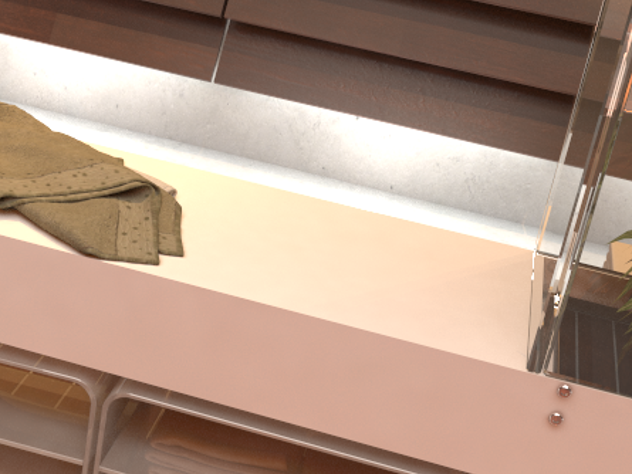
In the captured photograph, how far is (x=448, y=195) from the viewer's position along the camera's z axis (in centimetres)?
367

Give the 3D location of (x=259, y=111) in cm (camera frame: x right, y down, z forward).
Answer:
(-17, -37, 367)

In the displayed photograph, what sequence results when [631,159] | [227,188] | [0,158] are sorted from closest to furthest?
1. [631,159]
2. [0,158]
3. [227,188]

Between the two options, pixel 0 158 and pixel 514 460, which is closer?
pixel 514 460

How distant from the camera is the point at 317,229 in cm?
171

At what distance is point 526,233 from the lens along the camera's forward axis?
3.61 m

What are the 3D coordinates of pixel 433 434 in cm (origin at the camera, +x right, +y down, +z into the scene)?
(14, 23, 151)

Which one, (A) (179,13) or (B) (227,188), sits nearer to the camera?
(B) (227,188)

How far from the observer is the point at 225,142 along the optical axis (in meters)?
3.73

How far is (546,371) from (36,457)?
78cm

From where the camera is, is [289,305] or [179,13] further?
[179,13]

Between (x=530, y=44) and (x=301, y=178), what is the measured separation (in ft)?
2.52

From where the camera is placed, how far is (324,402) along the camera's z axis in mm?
1524

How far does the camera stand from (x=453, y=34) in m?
3.35

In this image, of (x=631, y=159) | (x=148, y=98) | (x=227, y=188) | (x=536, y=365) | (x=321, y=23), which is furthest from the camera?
(x=148, y=98)

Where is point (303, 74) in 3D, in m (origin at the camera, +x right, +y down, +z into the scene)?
(-0.04, -0.45, 3.46)

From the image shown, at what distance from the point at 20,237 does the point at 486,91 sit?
2105 millimetres

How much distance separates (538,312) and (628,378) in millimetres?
119

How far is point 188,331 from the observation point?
152cm

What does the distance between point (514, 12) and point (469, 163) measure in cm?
48

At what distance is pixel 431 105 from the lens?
135 inches

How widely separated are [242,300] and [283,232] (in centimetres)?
21

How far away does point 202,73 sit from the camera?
348 centimetres
